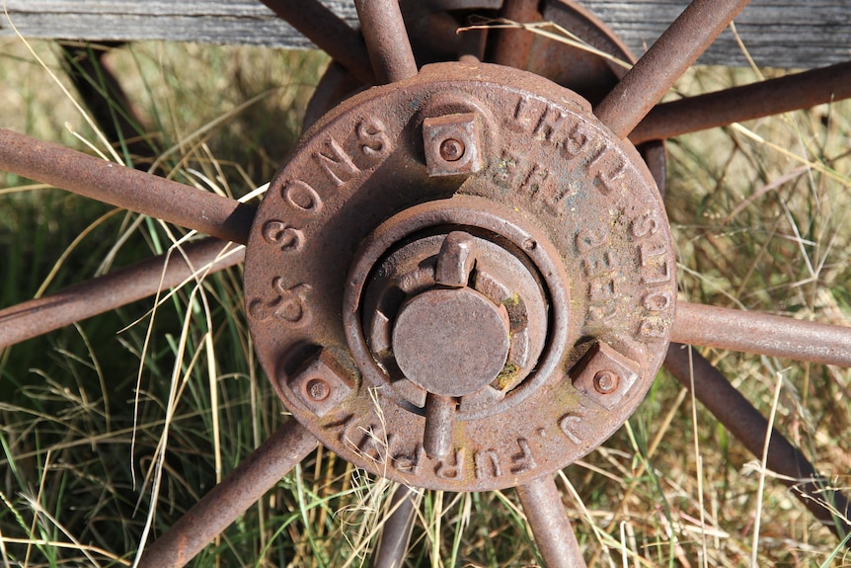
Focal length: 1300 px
Distance of the circular flange seen at (551, 226) from the lens (millimetres)?
=> It's about 501 mm away.
How long would a straight line from the central bolt seen at (451, 341) to the circular flange seen at (551, 226) be (millimetres)?
=> I get 60 mm.
Along the viewing direction, how far away is the central bolt seen at (451, 341) (millimetres)?
=> Somewhere near 485 mm.
What's the depth of pixel (442, 147) in this frame (millimetres)?
=> The depth is 484 mm.
